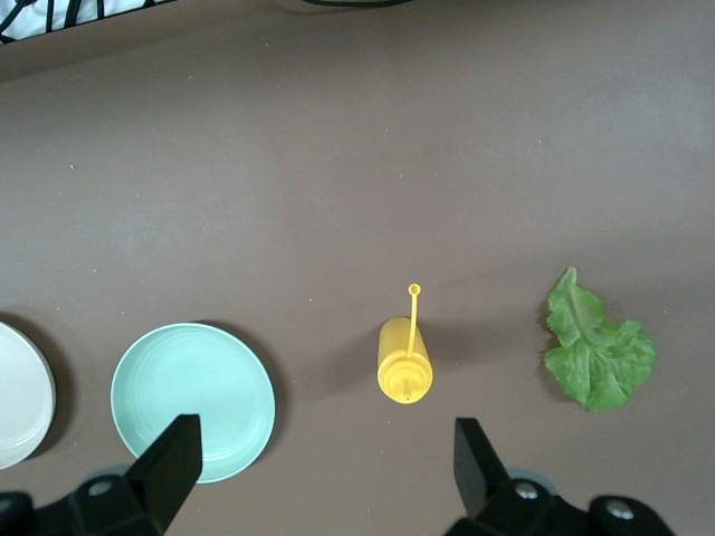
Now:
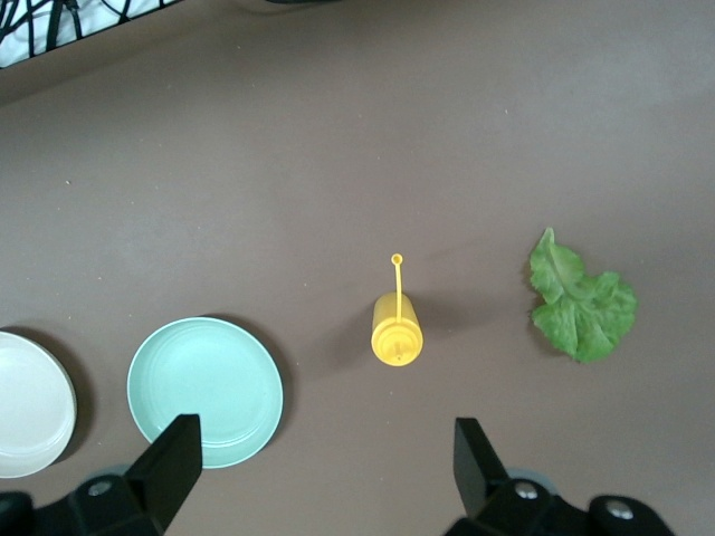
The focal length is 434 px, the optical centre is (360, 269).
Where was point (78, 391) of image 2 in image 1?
[59, 386]
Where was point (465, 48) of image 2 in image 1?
[504, 71]
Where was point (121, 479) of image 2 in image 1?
on the gripper
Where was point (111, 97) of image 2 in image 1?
[127, 83]
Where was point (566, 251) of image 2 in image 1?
[588, 295]
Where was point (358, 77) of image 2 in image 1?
[388, 89]
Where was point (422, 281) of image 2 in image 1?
[433, 309]
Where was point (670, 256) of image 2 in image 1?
[695, 309]
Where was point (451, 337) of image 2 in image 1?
[458, 371]
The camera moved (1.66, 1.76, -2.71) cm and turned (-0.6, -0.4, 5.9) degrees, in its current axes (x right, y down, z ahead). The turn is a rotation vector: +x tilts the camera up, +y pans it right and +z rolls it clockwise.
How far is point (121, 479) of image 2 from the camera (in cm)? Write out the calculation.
In image 1: it moves with the camera, so can't triangulate
Depth by eye ≈ 10.9 cm
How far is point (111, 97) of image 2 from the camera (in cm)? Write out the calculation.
In image 1: (127, 83)
Lens distortion: small
With the camera's turn undone = (127, 83) rotated by (0.6, 0.4, -5.9) degrees = (112, 103)
Disparity in y = 103 − 97 = 6 px, too small to triangulate
Depth by eye ≈ 52.6 cm
